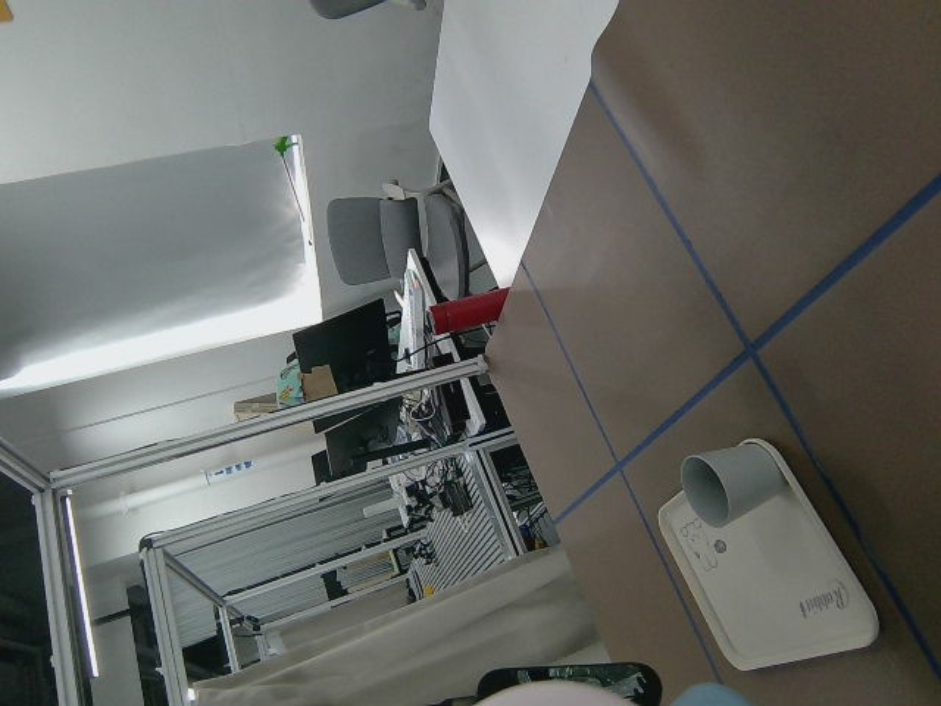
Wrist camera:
**Question:** What's the end-to-end length of the cup at (727, 481)?
[A] 97 millimeters [B] 199 millimeters
**Answer:** [A]

**Question:** From this vantage point, how far off is the cup at (727, 481)?
[A] 673 millimeters [B] 366 millimeters
**Answer:** [A]

